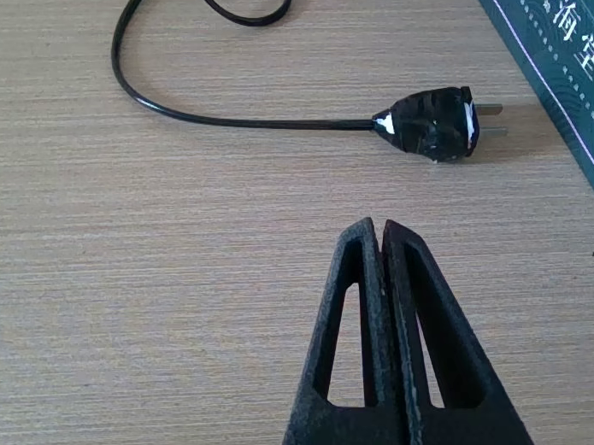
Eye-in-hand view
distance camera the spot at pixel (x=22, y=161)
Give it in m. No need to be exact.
Depth: 0.27 meters.
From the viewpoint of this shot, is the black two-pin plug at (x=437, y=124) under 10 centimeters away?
nope
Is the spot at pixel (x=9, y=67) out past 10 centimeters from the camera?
yep
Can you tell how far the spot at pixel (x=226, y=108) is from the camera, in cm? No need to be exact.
Depth: 28 centimeters.
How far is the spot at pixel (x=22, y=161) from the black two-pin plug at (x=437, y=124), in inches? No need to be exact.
Approximately 8 inches.
